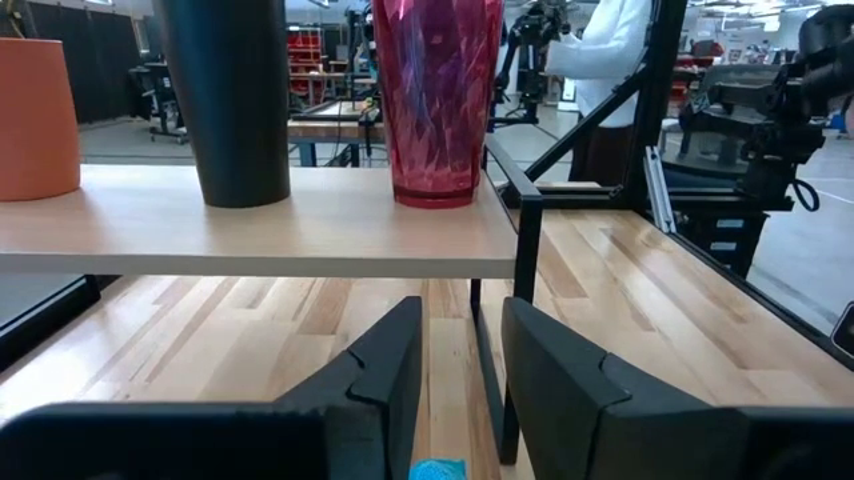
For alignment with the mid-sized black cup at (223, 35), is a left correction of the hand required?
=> yes
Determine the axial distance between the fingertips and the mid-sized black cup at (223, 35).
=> Roughly 0.172 m.
